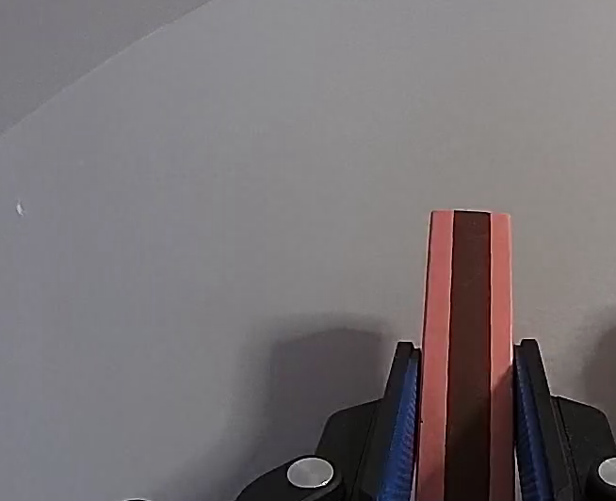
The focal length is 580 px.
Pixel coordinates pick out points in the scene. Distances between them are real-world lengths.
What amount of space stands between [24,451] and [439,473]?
0.116m

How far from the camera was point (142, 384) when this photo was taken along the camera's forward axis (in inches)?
6.08

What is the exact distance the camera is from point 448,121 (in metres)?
0.204

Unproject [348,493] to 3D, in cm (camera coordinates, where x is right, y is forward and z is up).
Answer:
(0.4, 8.0, -3.5)

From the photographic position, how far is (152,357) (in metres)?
0.159

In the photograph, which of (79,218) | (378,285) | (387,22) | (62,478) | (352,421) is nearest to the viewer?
(352,421)

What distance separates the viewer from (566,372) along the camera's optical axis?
14.6cm

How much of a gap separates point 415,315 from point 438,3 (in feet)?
0.537

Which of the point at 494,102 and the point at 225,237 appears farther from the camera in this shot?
the point at 494,102

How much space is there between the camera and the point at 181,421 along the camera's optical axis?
14.8 cm

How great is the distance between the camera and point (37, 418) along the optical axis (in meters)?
0.149

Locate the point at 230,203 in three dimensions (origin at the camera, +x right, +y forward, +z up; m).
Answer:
(-0.026, 0.188, 0.015)

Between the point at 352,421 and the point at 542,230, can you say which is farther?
the point at 542,230

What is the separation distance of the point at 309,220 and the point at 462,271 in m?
0.073

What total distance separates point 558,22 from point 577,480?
0.235 metres

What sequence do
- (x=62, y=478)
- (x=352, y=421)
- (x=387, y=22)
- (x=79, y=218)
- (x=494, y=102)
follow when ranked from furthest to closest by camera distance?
(x=387, y=22), (x=494, y=102), (x=79, y=218), (x=62, y=478), (x=352, y=421)

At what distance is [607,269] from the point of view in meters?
0.164

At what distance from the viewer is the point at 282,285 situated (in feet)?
0.556

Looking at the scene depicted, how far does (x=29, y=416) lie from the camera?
0.150 m

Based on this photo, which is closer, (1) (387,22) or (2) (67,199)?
(2) (67,199)

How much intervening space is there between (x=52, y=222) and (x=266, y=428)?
103 millimetres

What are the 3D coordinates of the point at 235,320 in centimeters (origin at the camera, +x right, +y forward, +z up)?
(-2.1, 16.4, -2.0)

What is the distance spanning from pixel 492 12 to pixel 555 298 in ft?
0.506
